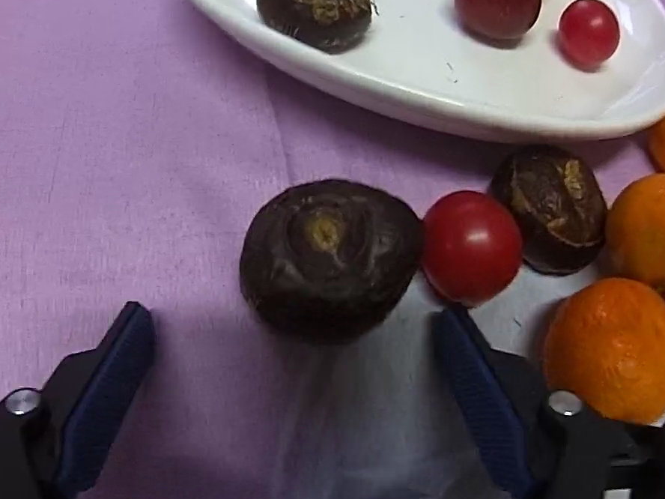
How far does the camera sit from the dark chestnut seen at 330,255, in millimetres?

109

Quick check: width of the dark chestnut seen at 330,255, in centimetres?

4.2

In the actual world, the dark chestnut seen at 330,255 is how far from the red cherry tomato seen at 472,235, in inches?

1.4

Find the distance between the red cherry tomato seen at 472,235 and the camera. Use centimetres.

11.0

